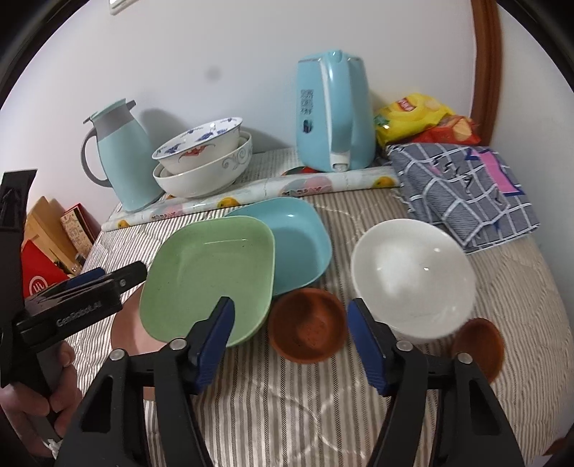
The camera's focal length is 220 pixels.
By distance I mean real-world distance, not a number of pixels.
> Distance from the point at column 327, row 260 to the point at column 135, row 150? Roughly is fine.
416mm
> I want to know how far the point at column 287, row 417 is from the camera. Roughly is fine.
154mm
> what is distance of the point at column 252, row 169 to the camera
Roughly is fine.
419mm
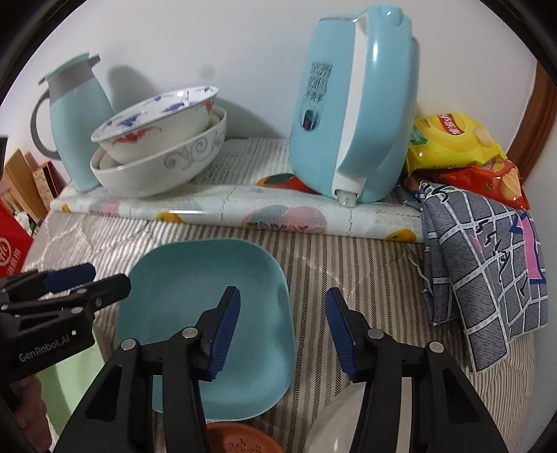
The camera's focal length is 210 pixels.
> Distance from the point at column 167, row 350 to the point at column 206, row 299? Roughly is fine.
108mm
> I want to know how far the point at column 165, row 352 is from the camera. Roughly is fine.
61mm
> what is distance of the point at column 124, row 262 to the camera
Roughly is fine.
190mm
